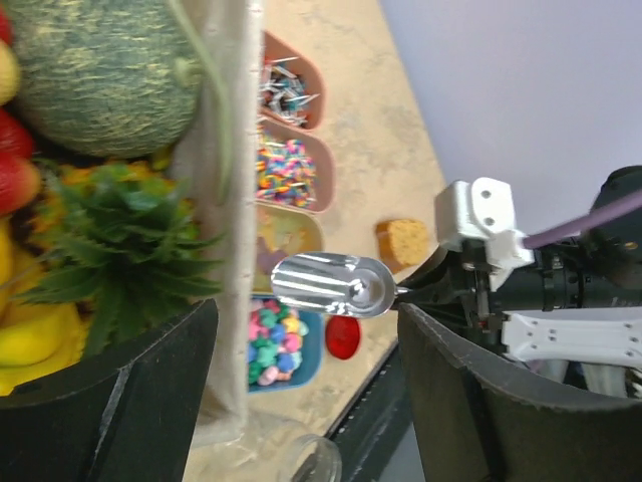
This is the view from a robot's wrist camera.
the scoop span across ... 0.056 m.
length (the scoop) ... 0.119 m.
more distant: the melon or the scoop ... The scoop.
